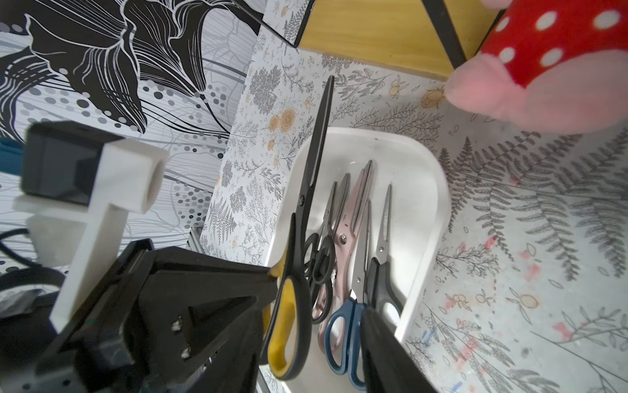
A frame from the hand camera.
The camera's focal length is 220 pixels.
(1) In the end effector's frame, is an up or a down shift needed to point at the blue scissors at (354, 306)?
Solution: down
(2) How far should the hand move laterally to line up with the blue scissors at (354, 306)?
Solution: right 44mm
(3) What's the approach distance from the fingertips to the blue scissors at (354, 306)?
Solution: about 95mm
